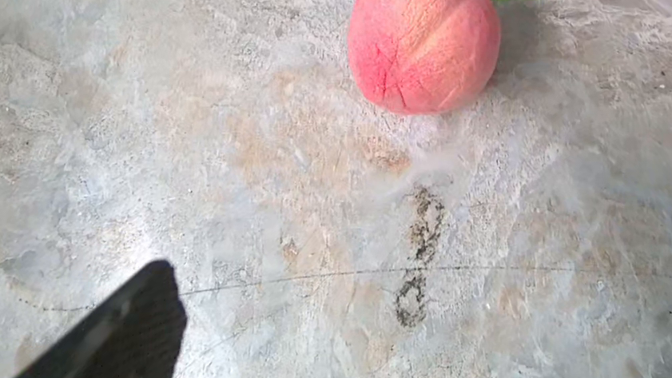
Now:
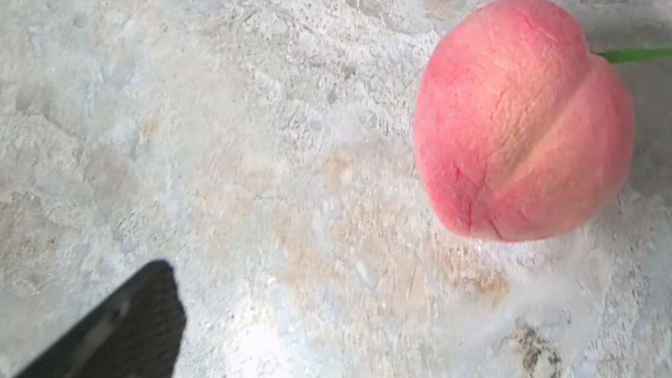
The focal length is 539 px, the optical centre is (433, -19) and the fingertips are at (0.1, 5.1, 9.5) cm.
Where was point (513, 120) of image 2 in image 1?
[417, 16]
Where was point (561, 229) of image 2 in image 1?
[446, 102]
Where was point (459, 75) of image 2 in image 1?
out of view
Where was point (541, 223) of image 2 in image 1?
[433, 92]
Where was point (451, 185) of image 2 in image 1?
[372, 61]
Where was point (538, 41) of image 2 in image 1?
out of view
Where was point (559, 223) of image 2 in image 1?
[445, 94]
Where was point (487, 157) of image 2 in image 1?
[399, 41]
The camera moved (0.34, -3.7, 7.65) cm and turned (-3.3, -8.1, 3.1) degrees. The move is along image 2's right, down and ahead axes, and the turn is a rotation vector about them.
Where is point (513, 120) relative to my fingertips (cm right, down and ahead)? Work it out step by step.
Same point in image 1: (417, 16)
Lens distortion: small
With the camera's turn undone = (417, 16) rotated by (3.3, 8.1, -3.1) degrees = (494, -16)
Disparity in y = -16 - 120 = -136 px
Pixels from centre = -16 - (-19) = 3 px
Depth = (focal length * move down - pixels from centre * move ahead) / disparity = (539 * (-3.7) - 3 * 7.65) / (-136) = (-1994.3 - 22.95) / (-136) = -2017.25 / (-136) = 14.8 cm
Right of the camera: about 2.2 cm
Down from the camera: about 3.6 cm
From the fingertips = (right, down, depth) - fingertips = (2.2, 3.6, 14.8) - (0.1, 5.1, 9.5) = (2.1, -1.5, 5.3) cm
Would closing now pinch that exact spot? no
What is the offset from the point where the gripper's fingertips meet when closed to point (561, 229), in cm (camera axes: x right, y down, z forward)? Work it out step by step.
Same point in image 1: (446, 102)
Lens distortion: small
With the camera's turn undone = (446, 102) rotated by (3.3, 8.1, -3.1) degrees = (528, 68)
Disparity in y = 68 - 229 = -161 px
Pixels from centre = 68 - (-19) = 87 px
Depth = (focal length * move down - pixels from centre * move ahead) / disparity = (539 * (-3.7) - 87 * 7.65) / (-161) = (-1994.3 - 665.55) / (-161) = -2659.85 / (-161) = 16.5 cm
Right of the camera: about 3.9 cm
Down from the camera: about 7.1 cm
From the fingertips = (right, down, depth) - fingertips = (3.9, 7.1, 16.5) - (0.1, 5.1, 9.5) = (3.8, 2.0, 7.0) cm
Would closing now pinch that exact spot? no
